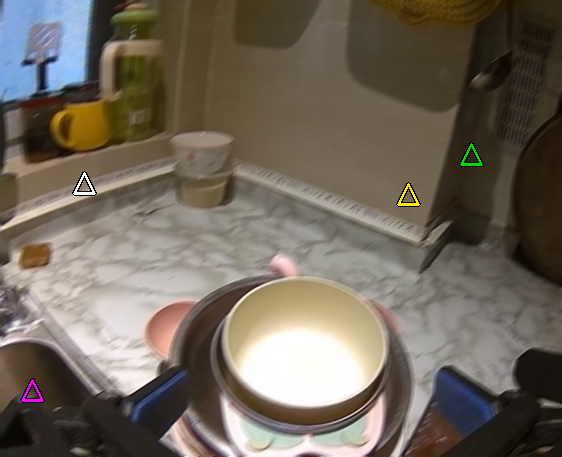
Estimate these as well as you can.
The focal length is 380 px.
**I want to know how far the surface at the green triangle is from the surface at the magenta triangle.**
~33.6 in

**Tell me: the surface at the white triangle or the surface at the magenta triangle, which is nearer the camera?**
The surface at the magenta triangle

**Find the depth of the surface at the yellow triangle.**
~22.4 in

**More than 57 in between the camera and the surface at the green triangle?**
No

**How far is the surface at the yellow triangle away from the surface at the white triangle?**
~20.9 in

